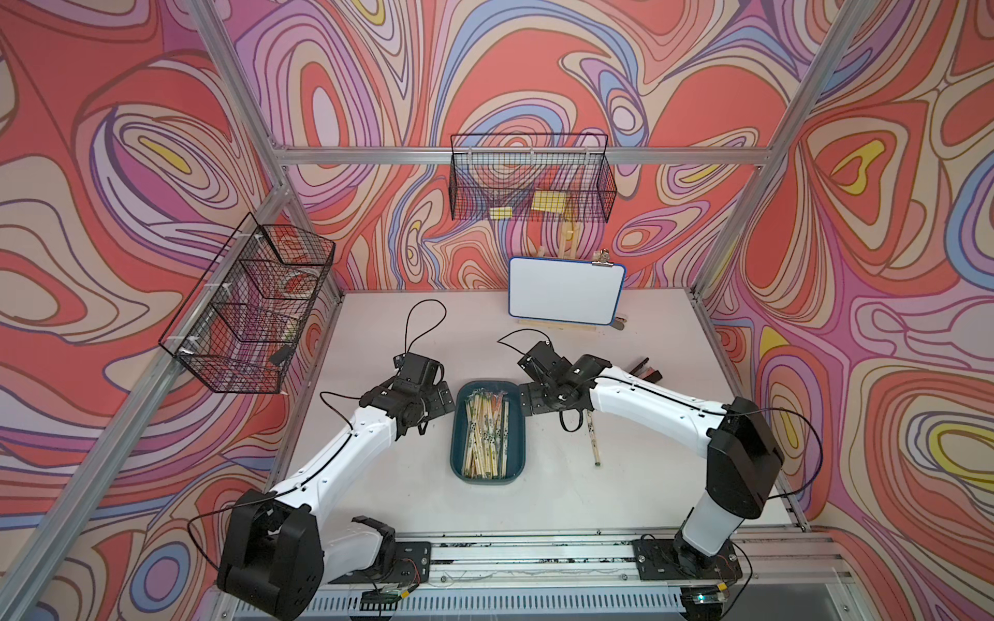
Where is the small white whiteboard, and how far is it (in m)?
(572, 290), 0.999 m
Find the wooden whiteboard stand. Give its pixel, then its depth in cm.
(568, 241), 93.6 cm
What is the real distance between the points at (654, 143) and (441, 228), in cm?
59.4
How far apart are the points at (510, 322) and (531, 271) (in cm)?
19.9
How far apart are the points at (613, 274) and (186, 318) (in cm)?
89.6
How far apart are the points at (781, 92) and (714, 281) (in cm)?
52.2
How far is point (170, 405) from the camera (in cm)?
64.6
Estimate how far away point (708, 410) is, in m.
0.485
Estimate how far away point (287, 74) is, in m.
0.794
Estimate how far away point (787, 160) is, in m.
0.890
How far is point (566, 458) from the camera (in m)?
0.885
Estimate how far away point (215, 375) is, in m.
0.655
